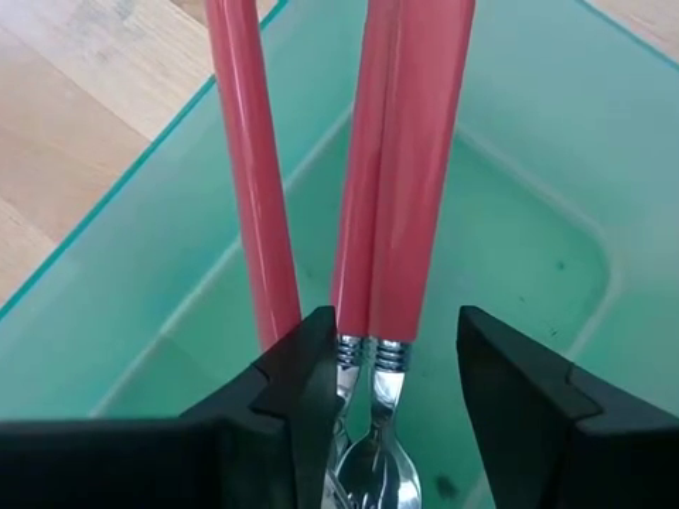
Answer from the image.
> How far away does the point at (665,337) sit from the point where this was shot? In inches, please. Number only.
6
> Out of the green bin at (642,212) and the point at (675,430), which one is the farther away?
green bin at (642,212)
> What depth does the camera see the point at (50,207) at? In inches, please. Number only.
6
